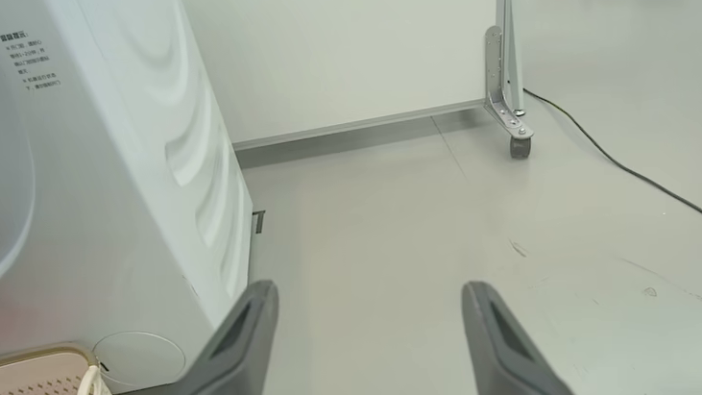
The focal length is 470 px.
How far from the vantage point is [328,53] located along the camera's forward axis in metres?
1.158

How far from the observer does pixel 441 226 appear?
3.166 ft

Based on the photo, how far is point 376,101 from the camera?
1.231 meters

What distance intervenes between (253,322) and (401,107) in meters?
1.183

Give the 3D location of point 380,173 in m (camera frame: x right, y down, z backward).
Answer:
(0.071, -0.056, -1.196)

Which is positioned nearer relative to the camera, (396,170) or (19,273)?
(19,273)

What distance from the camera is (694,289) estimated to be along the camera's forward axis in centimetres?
70.4

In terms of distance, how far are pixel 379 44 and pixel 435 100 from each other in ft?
0.652

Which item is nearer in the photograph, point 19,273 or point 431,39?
point 19,273

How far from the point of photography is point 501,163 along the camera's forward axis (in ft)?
3.727

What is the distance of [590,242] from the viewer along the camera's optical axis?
84.3cm

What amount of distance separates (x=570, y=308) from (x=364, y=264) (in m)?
0.371

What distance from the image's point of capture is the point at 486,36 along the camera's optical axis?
3.896 ft

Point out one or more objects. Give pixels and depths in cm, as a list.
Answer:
- washing machine (121,148): 49.2 cm
- wheeled stand (504,33): 119.2 cm

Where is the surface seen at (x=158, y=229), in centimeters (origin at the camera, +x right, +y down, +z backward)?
(-22.0, 3.6, -53.9)

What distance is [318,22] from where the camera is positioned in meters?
1.124

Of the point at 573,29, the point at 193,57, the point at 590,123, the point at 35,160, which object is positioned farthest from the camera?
the point at 573,29

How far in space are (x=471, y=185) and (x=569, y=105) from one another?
48.7 centimetres
